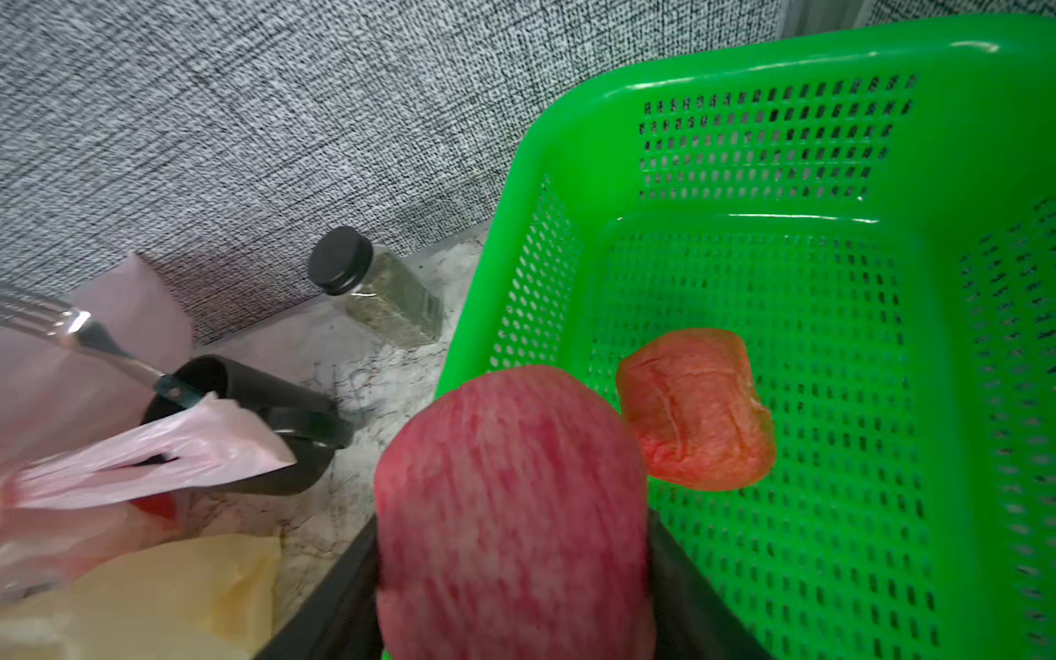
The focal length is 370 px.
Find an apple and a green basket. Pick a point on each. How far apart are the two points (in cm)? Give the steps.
Apple: pixel (509, 458), depth ≈ 7.3 cm
Green basket: pixel (799, 142), depth ≈ 22.1 cm
Offset across the image ≈ 21.3 cm
Depth offset = 22.1 - 7.3 = 14.8 cm
Total distance = √(offset across the image² + depth offset²) = √(21.3² + 14.8²) = 25.9 cm
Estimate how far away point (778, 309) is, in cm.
23.3
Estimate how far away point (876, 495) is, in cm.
18.3
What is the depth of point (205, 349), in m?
0.434
